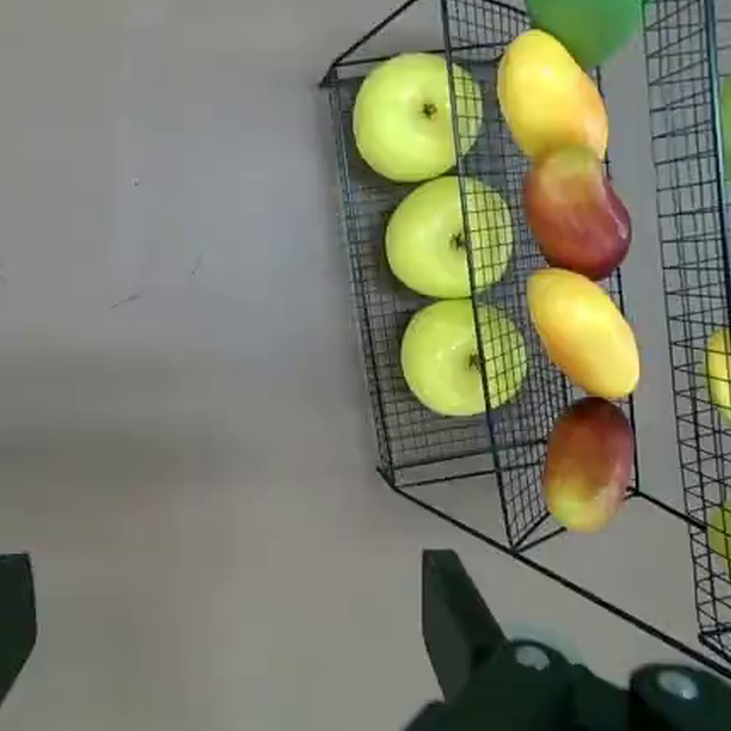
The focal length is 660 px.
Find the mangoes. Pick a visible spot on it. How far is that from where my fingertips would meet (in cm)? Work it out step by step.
Where the fingertips would meet: at (233, 556), depth: about 15.6 cm
Mangoes: at (583, 331), depth: about 46.4 cm
Forward = object depth - fingertip depth = 46.4 - 15.6 = 30.8 cm
Right of the fingertips: about 23.0 cm
Down from the fingertips: about -5.0 cm
Total distance = sqrt(forward^2 + right^2 + down^2) = sqrt(30.8^2 + 23.0^2 + (-5.0)^2) = 38.8 cm
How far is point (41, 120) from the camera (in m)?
0.632
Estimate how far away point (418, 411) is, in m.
0.677
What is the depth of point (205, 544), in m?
0.674
